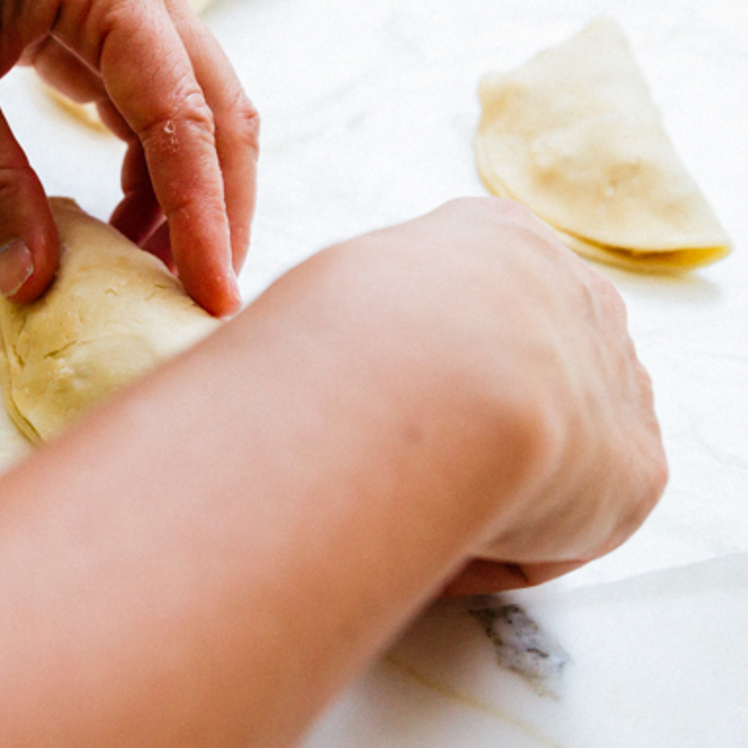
Does the dough at pixel x=595, y=156 surpass 3.7 inches in width? True or false? false
